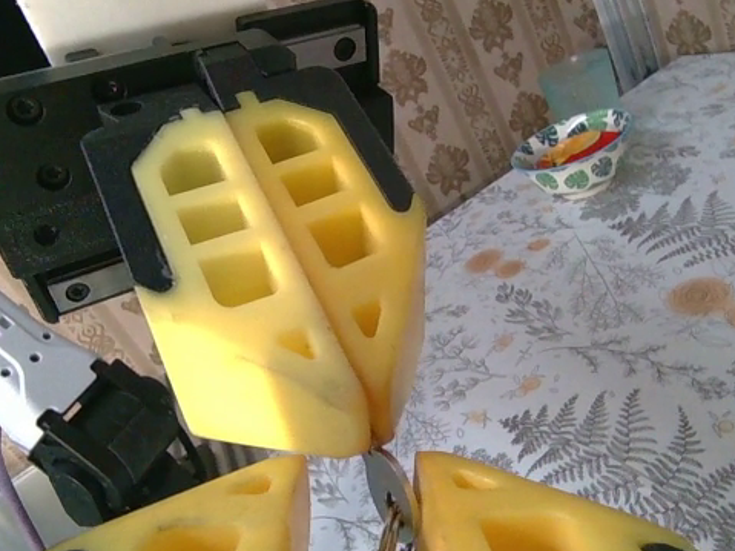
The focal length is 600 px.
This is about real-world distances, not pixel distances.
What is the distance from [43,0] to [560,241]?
510mm

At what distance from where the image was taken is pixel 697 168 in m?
0.551

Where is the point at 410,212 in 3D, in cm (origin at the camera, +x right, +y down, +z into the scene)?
(0.7, -1.1, 10.5)

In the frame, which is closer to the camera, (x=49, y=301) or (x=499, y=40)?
(x=49, y=301)

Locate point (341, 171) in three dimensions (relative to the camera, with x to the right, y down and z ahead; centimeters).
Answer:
(-0.5, -1.9, 10.8)

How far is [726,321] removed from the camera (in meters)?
0.389

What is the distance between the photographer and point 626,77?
854 millimetres

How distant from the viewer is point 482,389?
447mm

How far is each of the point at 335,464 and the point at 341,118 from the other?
383 millimetres

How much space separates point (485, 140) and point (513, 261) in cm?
30.5

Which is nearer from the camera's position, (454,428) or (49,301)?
(49,301)

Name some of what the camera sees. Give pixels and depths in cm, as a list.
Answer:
- small silvery key (385, 478): 9.7 cm

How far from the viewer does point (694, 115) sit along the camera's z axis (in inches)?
25.17

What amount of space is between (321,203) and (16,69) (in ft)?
0.531

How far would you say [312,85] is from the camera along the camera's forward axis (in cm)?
11.8

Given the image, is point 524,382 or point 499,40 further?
point 499,40

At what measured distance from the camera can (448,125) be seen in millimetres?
797

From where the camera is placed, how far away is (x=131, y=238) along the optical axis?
0.094 m
